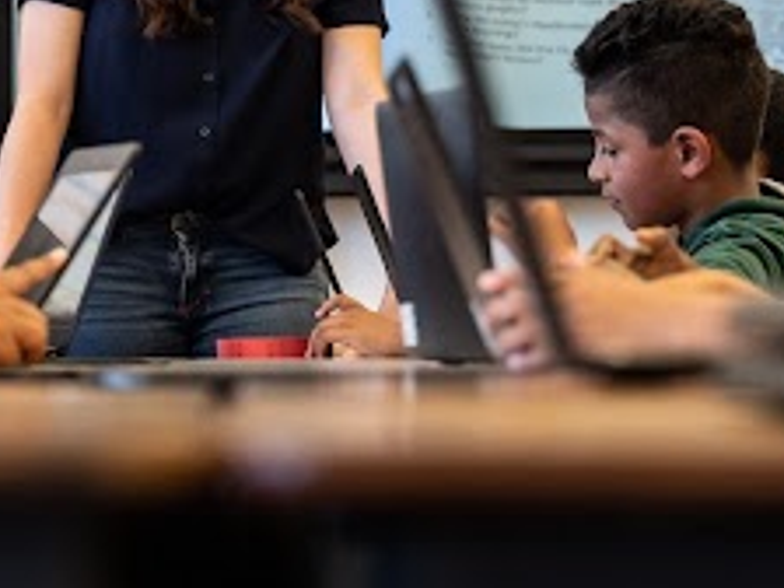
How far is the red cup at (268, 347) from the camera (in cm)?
364.6
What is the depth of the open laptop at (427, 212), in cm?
268.2
